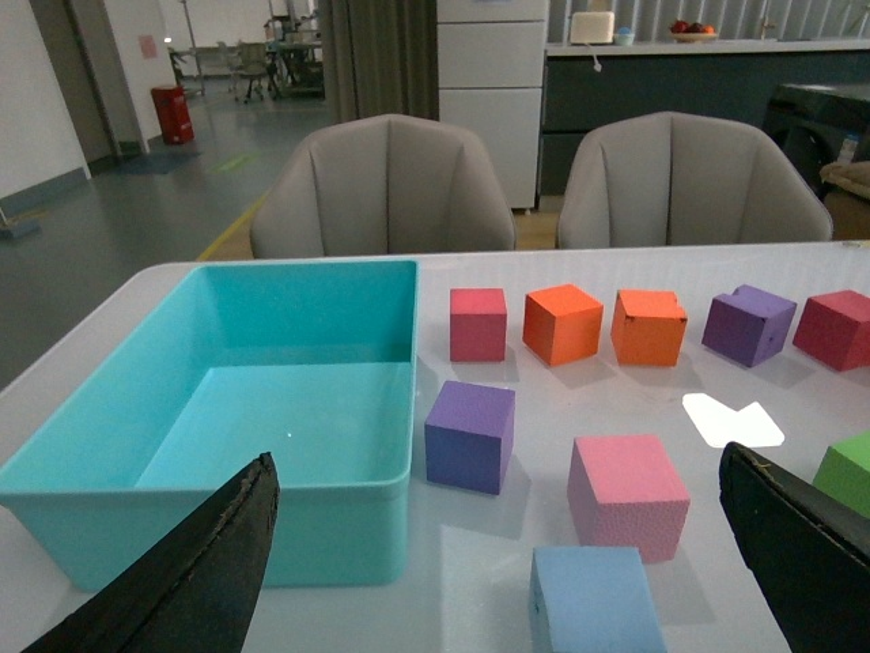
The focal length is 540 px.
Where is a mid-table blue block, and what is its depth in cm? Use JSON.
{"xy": [590, 601], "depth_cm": 27.6}
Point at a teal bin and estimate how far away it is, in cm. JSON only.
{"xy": [286, 359], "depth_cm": 59.5}
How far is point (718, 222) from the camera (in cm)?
99.0
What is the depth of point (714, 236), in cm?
99.6
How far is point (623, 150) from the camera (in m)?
0.991
